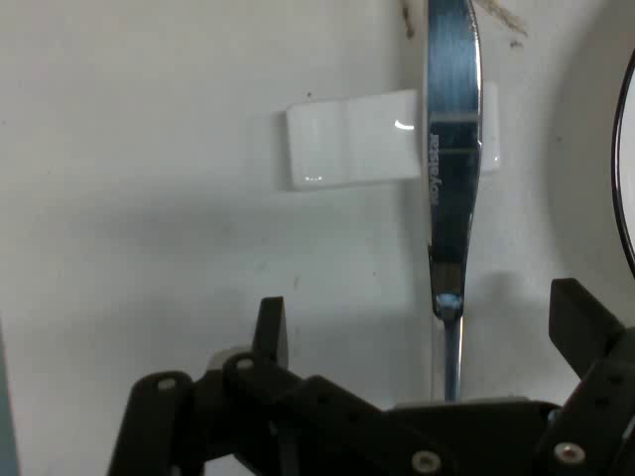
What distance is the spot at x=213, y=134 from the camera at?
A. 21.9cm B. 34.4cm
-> A.
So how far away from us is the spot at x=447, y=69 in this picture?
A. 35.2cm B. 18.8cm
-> B.
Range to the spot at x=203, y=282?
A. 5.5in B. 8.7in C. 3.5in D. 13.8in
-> B.
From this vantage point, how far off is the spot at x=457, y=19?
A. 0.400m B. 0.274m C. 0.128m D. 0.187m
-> D.
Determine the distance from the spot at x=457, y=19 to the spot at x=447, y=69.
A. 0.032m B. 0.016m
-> B.
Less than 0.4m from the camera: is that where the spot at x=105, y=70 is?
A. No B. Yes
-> B.
